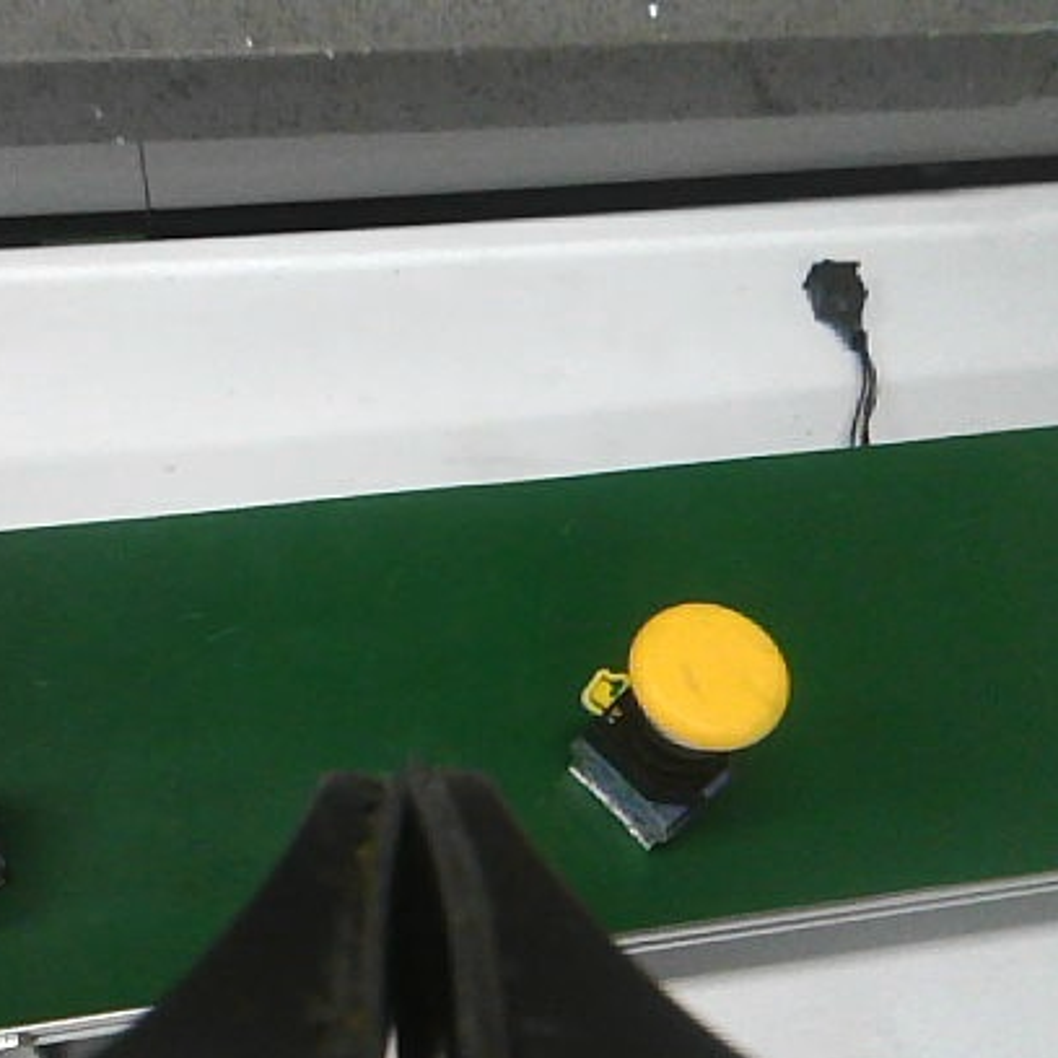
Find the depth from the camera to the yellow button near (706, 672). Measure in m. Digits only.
0.32

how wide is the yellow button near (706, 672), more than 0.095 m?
nope

